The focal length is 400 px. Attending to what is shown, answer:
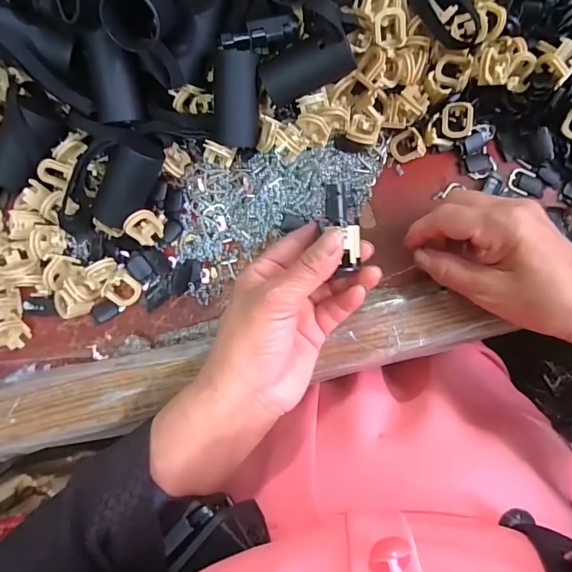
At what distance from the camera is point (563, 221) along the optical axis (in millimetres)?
286

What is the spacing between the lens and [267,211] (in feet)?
0.979

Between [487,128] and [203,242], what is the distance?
232 mm

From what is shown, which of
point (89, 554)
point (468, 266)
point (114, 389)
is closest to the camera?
point (89, 554)

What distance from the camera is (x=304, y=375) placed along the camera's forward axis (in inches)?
9.48

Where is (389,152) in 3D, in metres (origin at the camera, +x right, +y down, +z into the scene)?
(0.080, -0.104, 0.300)

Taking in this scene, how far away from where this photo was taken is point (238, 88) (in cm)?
26.6

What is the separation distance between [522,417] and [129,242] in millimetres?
330

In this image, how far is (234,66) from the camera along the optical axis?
257mm

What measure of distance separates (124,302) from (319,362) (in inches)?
5.92

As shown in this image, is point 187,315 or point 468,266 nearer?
point 468,266

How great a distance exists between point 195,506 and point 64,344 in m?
0.162

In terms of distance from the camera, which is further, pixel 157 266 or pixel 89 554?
pixel 157 266

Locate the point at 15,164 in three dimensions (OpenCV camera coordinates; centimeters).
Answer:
(-19.0, -8.7, 29.6)

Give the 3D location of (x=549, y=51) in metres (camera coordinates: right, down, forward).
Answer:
(0.188, -0.167, 0.262)

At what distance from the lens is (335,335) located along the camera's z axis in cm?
28.2

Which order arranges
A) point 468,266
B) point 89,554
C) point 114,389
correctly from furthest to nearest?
point 114,389 → point 468,266 → point 89,554

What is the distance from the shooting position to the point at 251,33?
267mm

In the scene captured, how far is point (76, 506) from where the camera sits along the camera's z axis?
209mm

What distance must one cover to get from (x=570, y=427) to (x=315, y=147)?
23.8 centimetres

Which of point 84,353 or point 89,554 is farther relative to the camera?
point 84,353

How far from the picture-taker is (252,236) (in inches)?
11.92
